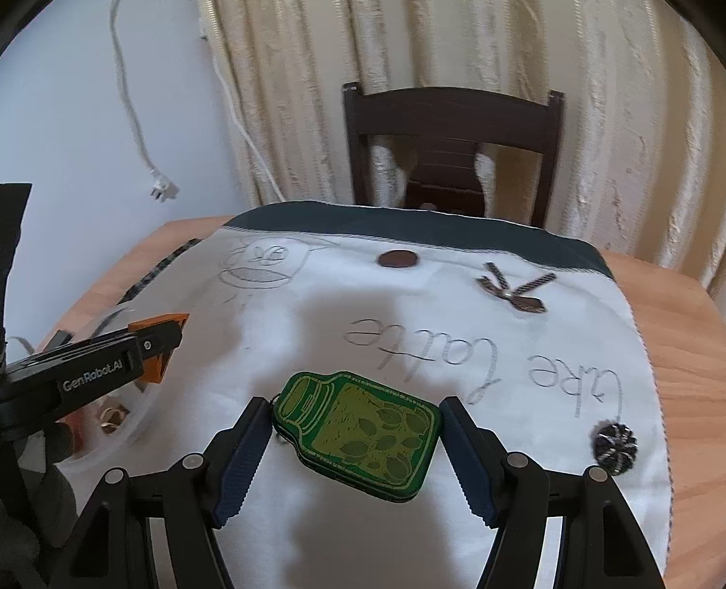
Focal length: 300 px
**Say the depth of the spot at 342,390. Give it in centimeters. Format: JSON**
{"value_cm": 11}

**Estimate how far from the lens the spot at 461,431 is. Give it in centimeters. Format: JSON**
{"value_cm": 9}

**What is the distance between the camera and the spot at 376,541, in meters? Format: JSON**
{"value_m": 0.13}

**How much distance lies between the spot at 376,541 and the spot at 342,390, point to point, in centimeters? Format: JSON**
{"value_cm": 10}

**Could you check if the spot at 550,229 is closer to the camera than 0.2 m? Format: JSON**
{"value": false}

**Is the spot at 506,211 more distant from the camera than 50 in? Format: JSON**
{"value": false}

